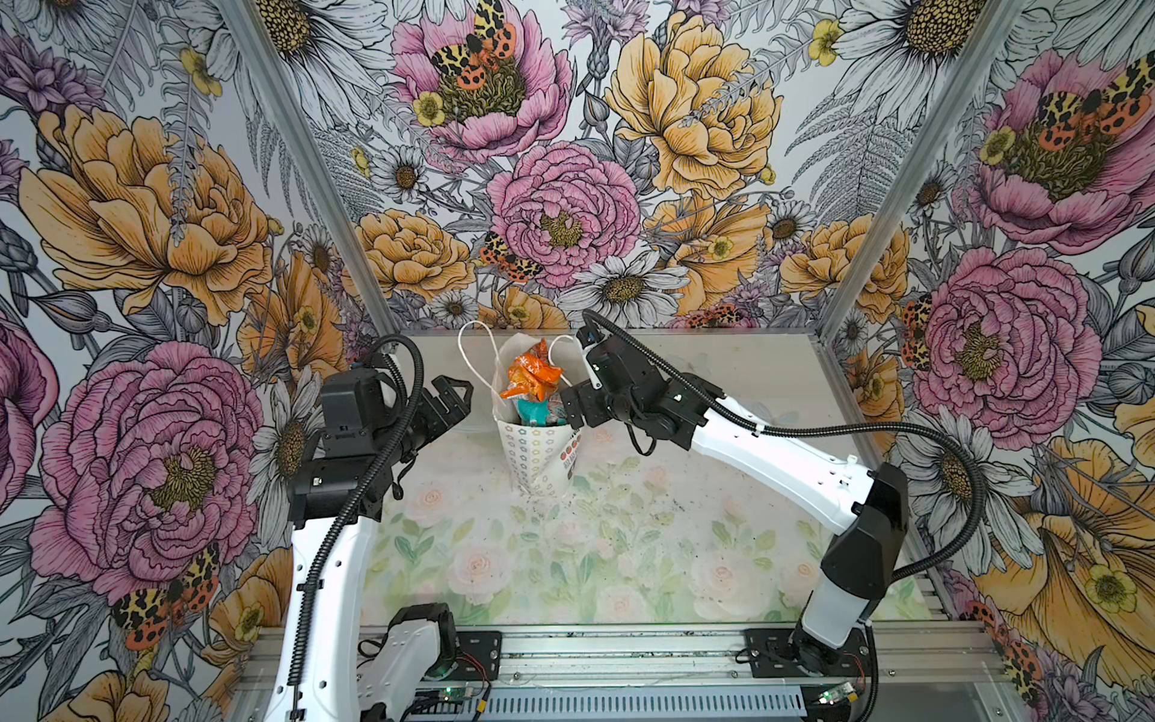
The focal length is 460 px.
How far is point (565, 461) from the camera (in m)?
0.91
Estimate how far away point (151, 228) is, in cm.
58.9
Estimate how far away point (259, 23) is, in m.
0.74
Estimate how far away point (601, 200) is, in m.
0.99
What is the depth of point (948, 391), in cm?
86.1
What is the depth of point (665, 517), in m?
0.91
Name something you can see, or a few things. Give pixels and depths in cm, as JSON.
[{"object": "aluminium front rail", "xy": [532, 656], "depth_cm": 76.8}]
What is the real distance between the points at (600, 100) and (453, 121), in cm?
28.0
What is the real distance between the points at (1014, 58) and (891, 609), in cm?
93.0
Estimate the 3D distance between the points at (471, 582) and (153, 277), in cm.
66.0
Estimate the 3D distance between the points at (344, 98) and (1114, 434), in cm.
129.1
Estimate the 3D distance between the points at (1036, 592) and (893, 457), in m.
0.35
